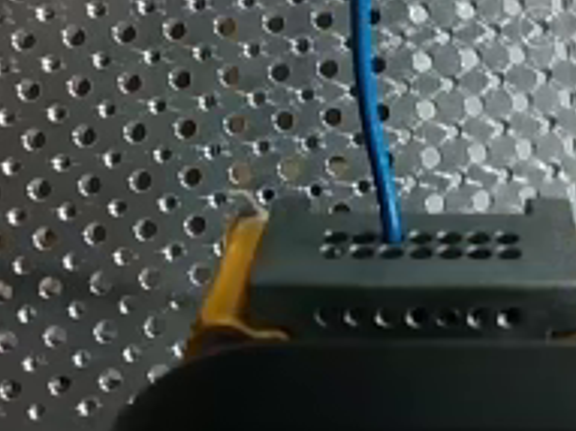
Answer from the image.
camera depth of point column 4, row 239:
390 mm
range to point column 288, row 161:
378 mm
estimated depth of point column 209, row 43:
377 mm
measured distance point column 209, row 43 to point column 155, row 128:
41 mm
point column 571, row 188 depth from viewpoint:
368 mm
